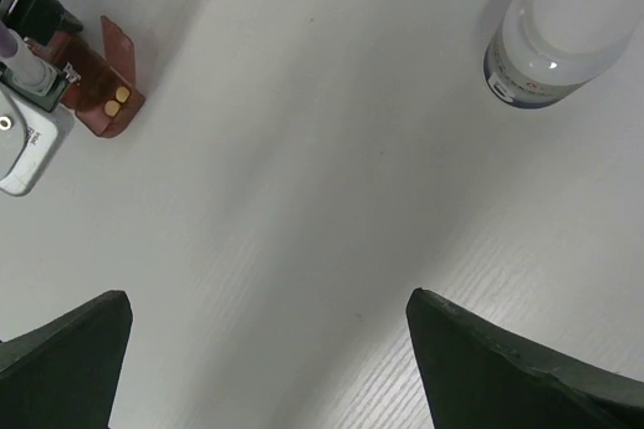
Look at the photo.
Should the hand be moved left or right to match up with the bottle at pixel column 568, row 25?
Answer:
Looks like right.
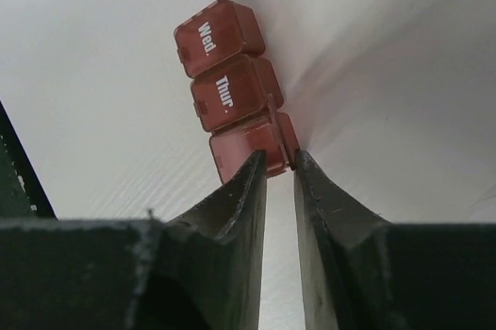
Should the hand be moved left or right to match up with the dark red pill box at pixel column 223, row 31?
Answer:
Looks like left.
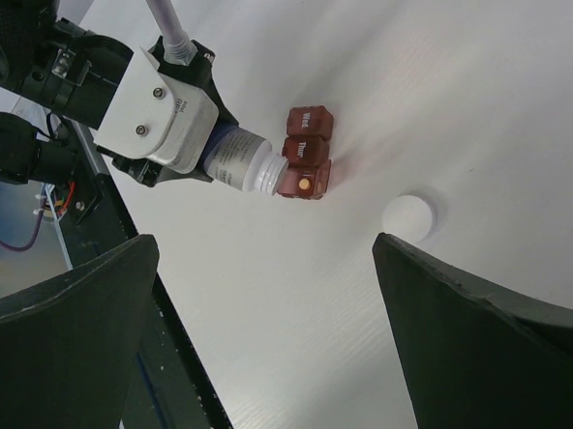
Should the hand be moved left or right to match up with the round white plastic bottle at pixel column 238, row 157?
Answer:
Looks like left.
